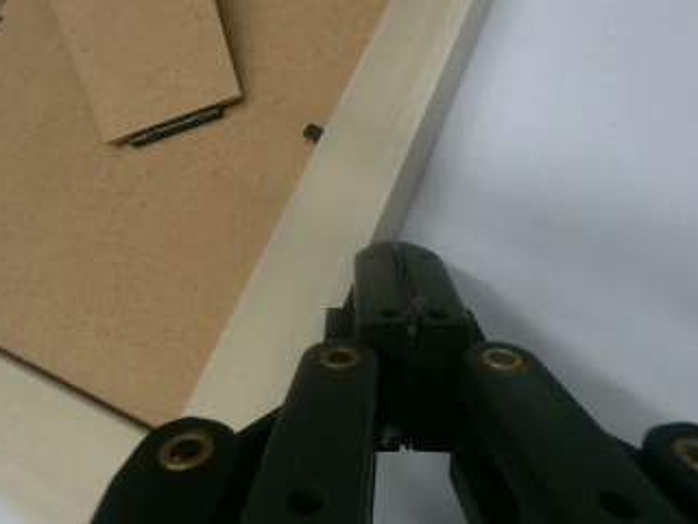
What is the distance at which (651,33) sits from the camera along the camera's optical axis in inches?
5.72

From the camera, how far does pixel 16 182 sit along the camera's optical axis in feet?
0.617

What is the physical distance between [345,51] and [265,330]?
0.112 metres

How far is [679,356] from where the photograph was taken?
0.109m

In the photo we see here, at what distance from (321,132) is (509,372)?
11.8 cm

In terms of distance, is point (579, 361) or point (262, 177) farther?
point (262, 177)

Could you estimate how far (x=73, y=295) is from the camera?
16.1 centimetres

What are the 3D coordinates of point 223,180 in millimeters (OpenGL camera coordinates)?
(-45, 29, -168)

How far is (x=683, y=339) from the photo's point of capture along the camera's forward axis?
110 mm

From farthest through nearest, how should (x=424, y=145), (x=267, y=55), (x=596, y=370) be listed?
(x=267, y=55)
(x=424, y=145)
(x=596, y=370)

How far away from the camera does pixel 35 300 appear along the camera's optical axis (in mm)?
163

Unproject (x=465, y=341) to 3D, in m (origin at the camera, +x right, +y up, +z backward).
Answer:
(0.019, -0.013, -0.076)

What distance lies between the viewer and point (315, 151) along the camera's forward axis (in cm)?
15.5

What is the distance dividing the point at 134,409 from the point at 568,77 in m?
0.160

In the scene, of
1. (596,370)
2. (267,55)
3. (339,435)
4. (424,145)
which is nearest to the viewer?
(339,435)

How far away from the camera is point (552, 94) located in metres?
0.146

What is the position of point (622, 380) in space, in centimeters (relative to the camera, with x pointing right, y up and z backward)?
(6.4, -2.8, -11.0)

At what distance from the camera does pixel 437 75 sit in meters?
0.146

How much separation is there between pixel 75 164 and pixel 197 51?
6.6 centimetres

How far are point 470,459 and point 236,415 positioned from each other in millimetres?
58

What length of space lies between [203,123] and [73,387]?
0.334 feet

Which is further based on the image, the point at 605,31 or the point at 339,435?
the point at 605,31

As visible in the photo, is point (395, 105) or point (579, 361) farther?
point (395, 105)
